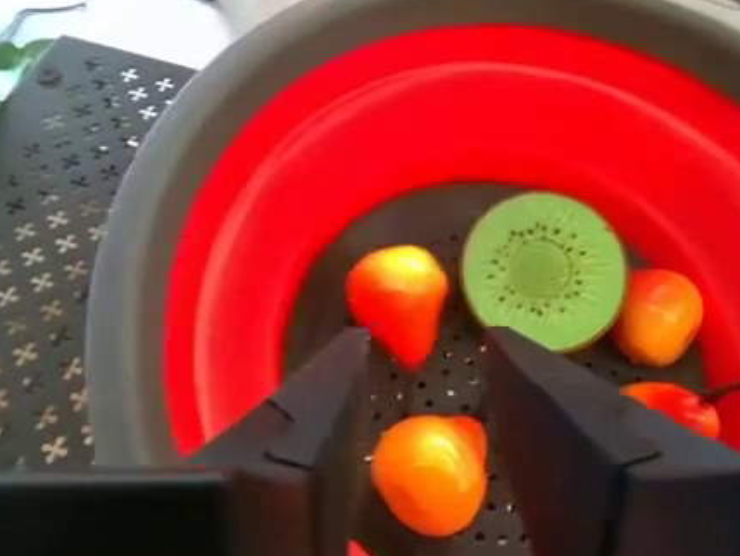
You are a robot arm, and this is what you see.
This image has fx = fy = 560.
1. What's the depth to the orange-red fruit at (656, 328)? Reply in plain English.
The orange-red fruit at (656, 328) appears at a camera distance of 16.2 cm.
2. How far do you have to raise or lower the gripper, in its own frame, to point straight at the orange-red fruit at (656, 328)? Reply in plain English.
The TCP, moving up or down in the gripper frame to center on the orange-red fruit at (656, 328), needs to go 2.3 cm down.
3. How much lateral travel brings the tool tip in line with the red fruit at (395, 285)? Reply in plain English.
The left-right offset of the red fruit at (395, 285) with respect to the end effector is 0.7 cm left.
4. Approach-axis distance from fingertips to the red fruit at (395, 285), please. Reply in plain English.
Along the tool axis, the red fruit at (395, 285) sits beyond the tool tip by 4.6 cm.
